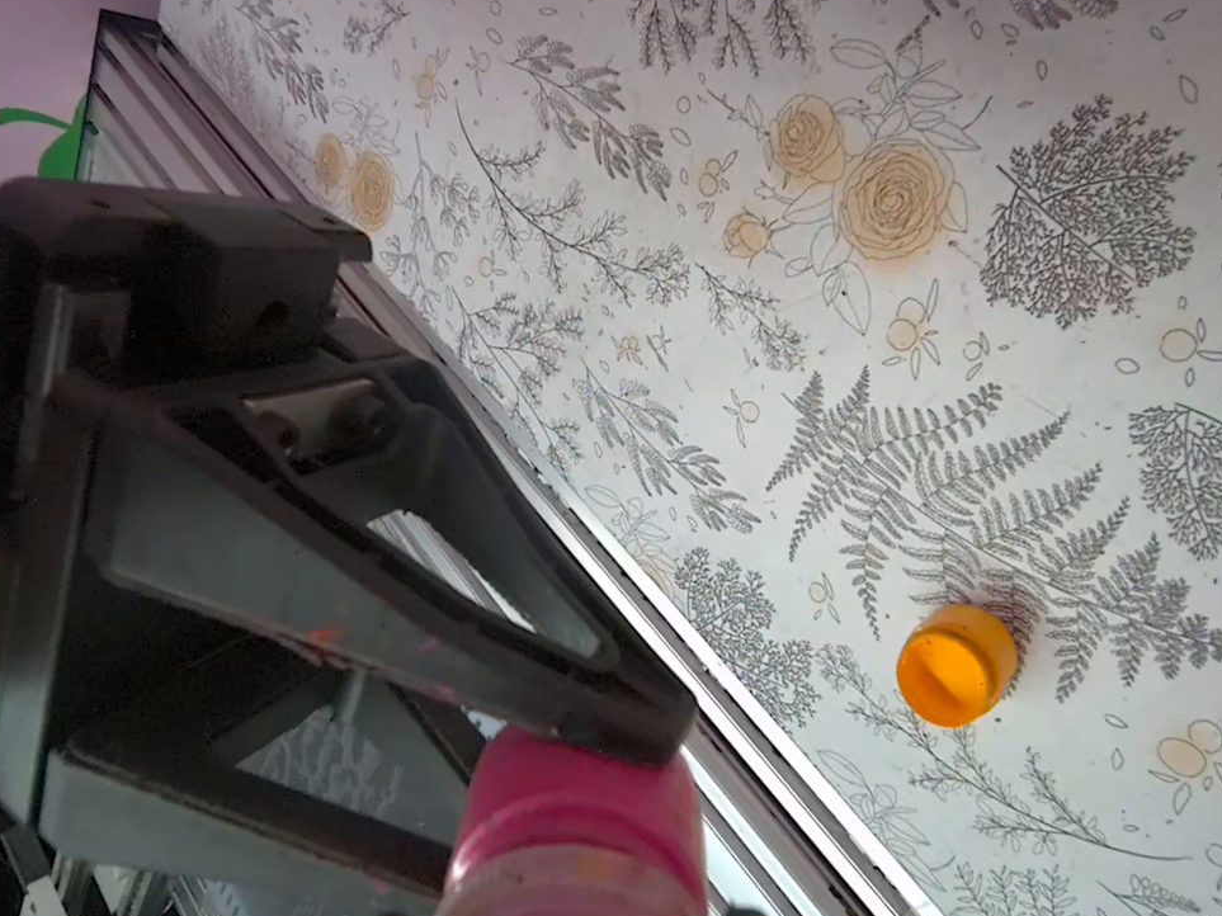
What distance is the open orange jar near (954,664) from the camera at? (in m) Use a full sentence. In this image, the depth of the open orange jar near (954,664) is roughly 0.285 m.
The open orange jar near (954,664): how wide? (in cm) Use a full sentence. The open orange jar near (954,664) measures 4.1 cm across.
